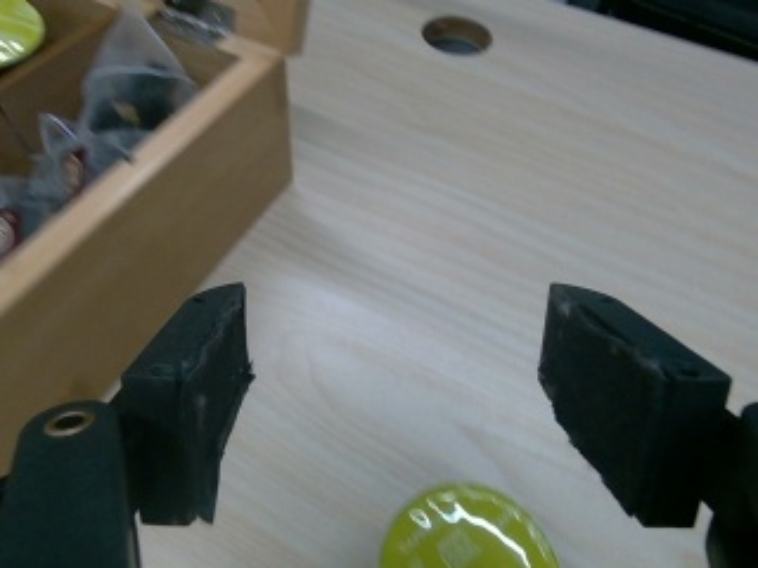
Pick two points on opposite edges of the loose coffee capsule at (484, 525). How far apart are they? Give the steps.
Physical span ≈ 4.4 cm
Endpoints: (389, 525), (536, 525)
Apparent span = 536 - 389 = 147 px
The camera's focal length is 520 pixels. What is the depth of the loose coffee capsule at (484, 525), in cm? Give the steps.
Distance from the camera = focal length · physical span / apparent span = 520 · 4.4 / 147 = 15.6 cm
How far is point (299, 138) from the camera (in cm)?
29.2
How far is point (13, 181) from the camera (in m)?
0.192
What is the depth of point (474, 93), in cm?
32.3
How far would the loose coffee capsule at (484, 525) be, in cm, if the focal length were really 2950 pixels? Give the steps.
Distance from the camera = focal length · physical span / apparent span = 2950 · 4.4 / 147 = 88.3 cm
